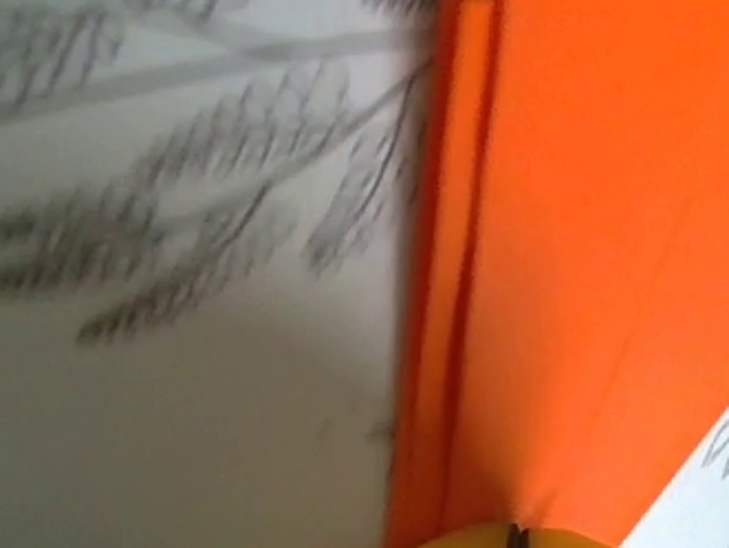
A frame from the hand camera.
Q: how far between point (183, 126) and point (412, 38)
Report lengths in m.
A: 0.021
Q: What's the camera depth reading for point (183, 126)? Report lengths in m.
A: 0.067
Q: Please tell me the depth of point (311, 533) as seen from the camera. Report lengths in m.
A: 0.082
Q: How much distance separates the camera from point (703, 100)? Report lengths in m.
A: 0.090
